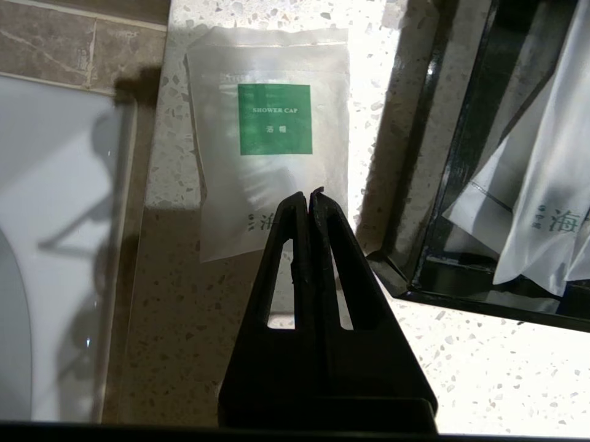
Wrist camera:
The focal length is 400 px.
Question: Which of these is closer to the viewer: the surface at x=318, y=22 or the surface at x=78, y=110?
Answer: the surface at x=318, y=22

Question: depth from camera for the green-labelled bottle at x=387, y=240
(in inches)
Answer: green-labelled bottle not found

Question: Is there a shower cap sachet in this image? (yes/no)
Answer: yes

